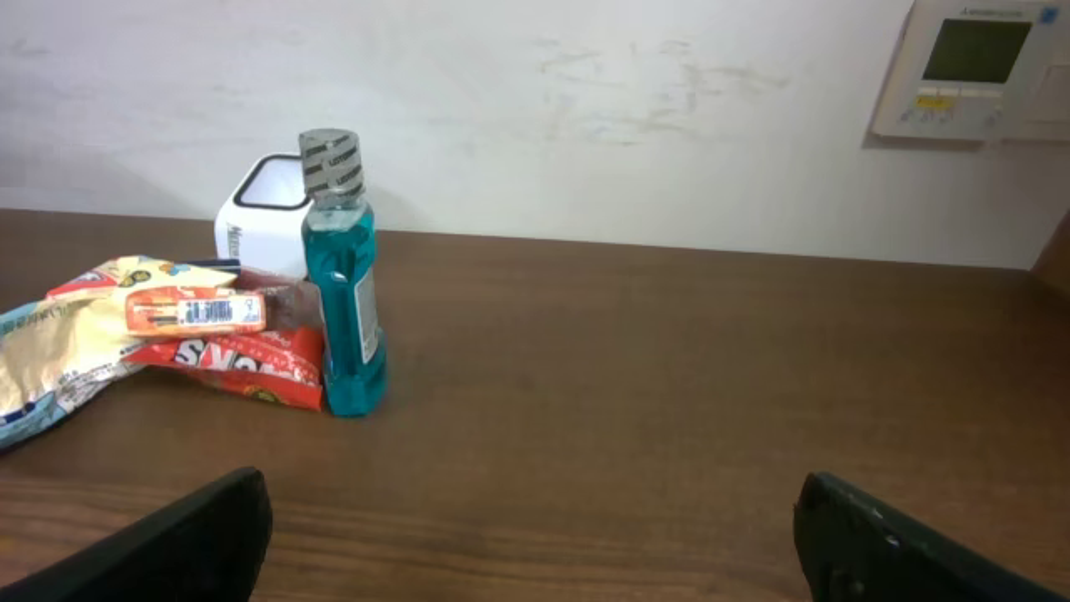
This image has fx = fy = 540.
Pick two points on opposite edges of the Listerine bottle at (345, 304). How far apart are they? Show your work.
Real size ≈ 17.6 cm
Edges: (328, 130), (356, 413)
Size in the image = √((356 − 328)² + (413 − 130)²) = 284 px
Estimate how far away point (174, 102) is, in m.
0.57
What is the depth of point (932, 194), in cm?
59.9
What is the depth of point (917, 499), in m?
0.32
